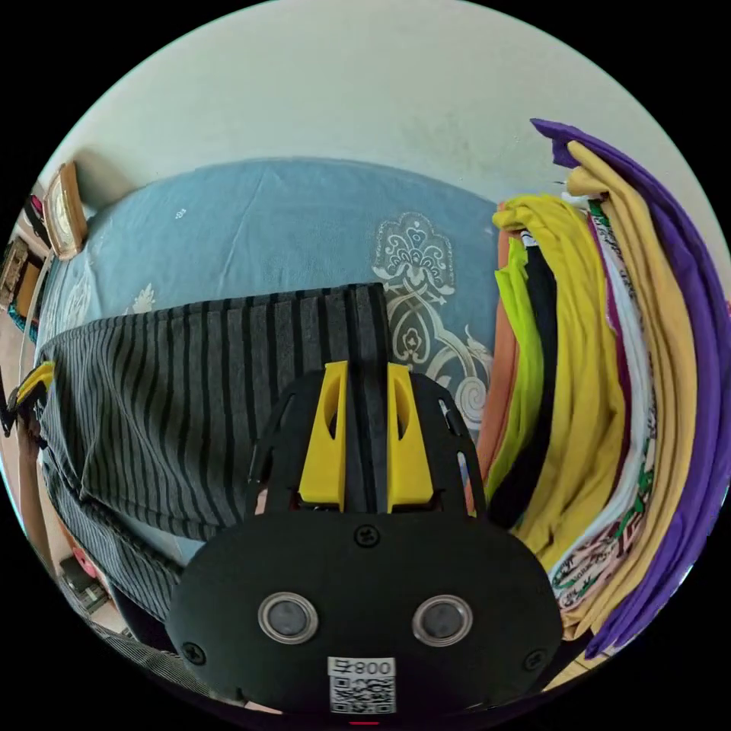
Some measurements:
Compute the depth of the point at (448, 330) in camera coordinates.
Answer: 184 millimeters.
what is distance between the point at (448, 330) and the point at (181, 396)
Answer: 250 millimeters.
From this vantage point, how far off is the point at (234, 376)?
Answer: 154 millimeters.
Could you estimate how far the point at (177, 328) is from the camera?
Answer: 148 millimeters.
